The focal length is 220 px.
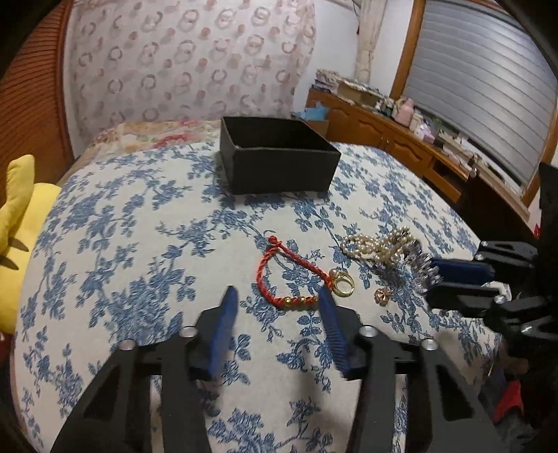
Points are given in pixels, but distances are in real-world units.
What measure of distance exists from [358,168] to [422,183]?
18.4 centimetres

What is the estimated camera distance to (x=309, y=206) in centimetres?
24.3

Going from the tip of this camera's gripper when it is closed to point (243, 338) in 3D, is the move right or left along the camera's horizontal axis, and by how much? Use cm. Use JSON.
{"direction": "left", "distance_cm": 2.3}

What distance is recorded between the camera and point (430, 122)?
1210 millimetres

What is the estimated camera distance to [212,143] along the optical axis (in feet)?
1.06

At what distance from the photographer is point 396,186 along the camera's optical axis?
1.115 feet

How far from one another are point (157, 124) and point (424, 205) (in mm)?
1390

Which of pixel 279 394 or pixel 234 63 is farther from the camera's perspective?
pixel 234 63

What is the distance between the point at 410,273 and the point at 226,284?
186 millimetres

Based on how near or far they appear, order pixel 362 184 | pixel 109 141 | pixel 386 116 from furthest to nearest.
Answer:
pixel 386 116
pixel 109 141
pixel 362 184

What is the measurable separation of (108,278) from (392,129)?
5.408 ft

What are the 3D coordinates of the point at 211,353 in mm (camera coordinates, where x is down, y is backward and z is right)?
(43, -69, -25)

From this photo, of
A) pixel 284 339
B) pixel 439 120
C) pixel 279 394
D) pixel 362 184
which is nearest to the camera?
pixel 279 394

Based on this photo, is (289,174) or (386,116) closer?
(289,174)

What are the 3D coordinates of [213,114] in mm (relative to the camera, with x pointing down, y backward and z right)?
(-1180, -1743, -627)

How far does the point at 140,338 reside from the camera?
11.1cm

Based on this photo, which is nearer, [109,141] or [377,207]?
[377,207]

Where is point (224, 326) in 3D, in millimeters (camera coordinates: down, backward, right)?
(40, -90, -25)

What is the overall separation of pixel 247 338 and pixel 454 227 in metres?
0.39

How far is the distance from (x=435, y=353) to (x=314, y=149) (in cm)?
28.5

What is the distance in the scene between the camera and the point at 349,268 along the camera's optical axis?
189mm

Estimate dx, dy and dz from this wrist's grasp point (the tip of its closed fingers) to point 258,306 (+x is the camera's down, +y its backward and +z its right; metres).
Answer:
(0.015, -0.018, -0.014)

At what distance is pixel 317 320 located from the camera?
0.15 m

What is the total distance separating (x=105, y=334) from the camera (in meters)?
0.10

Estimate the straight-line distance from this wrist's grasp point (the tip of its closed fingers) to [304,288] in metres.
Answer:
0.04

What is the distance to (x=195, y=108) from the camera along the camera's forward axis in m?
1.63

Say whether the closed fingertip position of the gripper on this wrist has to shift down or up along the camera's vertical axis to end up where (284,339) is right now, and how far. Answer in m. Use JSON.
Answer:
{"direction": "down", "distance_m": 0.035}
